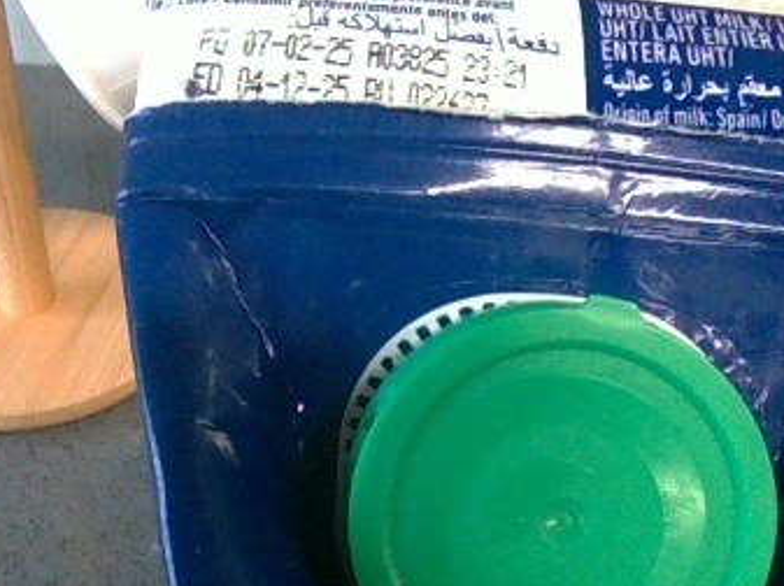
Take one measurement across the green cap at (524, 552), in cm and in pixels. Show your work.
Actual size ≈ 3.0 cm
Edges: (355, 571), (776, 524)
Size in the image = √((776 − 355)² + (571 − 524)²) = 424 px
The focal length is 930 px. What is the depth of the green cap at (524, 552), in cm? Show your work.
Distance = focal length × actual size / size in the image = 930 × 3.0 / 424 = 6.6 cm
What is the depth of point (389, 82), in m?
0.08
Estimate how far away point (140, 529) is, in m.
0.30
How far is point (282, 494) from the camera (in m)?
0.07
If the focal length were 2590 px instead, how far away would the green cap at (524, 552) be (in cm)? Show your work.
Distance = focal length × actual size / size in the image = 2590 × 3.0 / 424 = 18.3 cm
